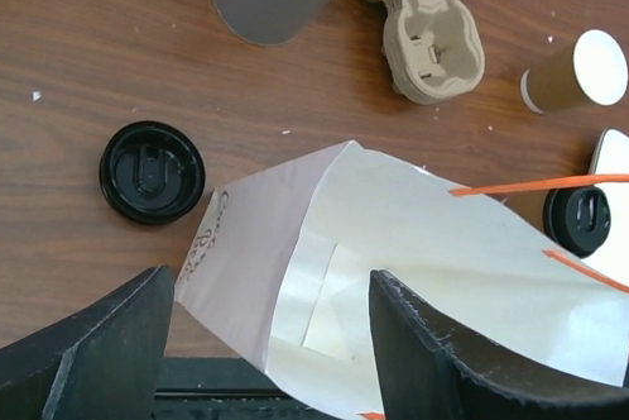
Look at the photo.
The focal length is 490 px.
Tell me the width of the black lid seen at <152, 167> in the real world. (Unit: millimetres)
Roughly 88 mm.

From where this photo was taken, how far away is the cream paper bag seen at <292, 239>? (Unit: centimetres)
It's about 23.3 cm away.

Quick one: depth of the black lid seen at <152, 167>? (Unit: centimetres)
Close to 43.6 cm.

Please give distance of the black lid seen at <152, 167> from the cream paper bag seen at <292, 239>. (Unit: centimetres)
roughly 24.3 cm

